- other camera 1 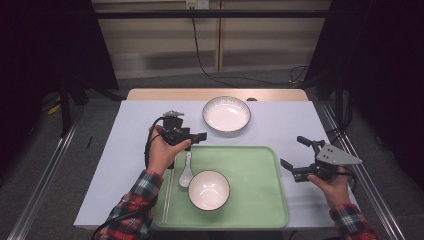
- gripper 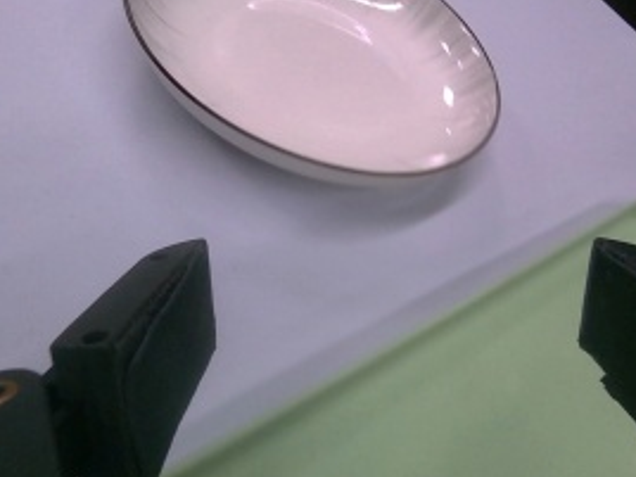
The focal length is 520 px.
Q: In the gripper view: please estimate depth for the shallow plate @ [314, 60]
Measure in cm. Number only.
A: 27.5
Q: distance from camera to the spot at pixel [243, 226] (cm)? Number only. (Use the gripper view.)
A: 20.4
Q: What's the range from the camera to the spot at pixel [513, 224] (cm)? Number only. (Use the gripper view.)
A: 25.5
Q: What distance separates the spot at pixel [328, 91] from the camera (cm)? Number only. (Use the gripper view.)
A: 26.4
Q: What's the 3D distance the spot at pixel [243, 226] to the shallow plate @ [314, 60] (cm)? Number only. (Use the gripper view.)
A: 11.8
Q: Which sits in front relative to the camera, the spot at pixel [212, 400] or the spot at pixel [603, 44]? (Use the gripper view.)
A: spot at pixel [212, 400]
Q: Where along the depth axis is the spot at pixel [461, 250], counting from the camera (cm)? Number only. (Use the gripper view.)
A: 23.3
